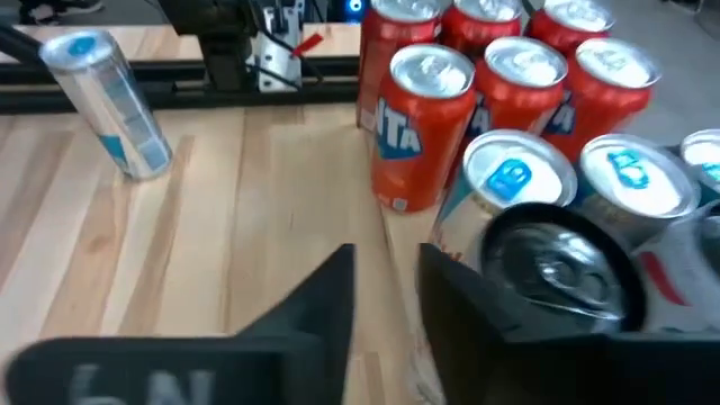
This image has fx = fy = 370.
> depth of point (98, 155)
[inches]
About 15.4 inches from the camera.
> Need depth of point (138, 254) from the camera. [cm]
Estimated at 32.8 centimetres.
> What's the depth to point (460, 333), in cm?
The camera is 7.3 centimetres from point (460, 333).
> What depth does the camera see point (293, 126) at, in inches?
Around 17.1 inches.
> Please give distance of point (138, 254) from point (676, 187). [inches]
About 15.2 inches.
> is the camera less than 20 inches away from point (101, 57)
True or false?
true
